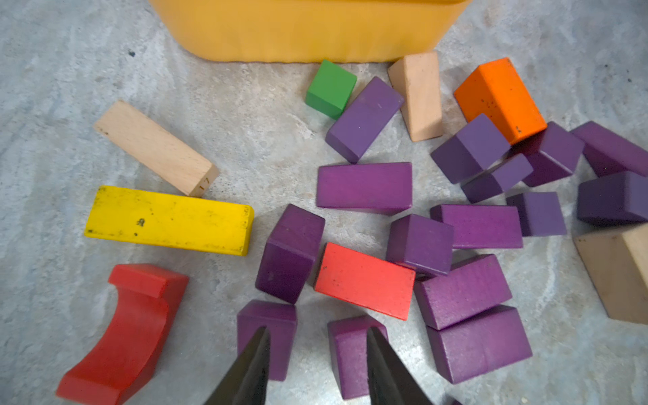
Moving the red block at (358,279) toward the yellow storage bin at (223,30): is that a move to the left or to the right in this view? Left.
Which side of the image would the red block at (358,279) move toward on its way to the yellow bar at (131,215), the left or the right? Left.
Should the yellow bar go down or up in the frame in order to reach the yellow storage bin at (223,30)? Up.
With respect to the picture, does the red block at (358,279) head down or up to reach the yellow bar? Up.
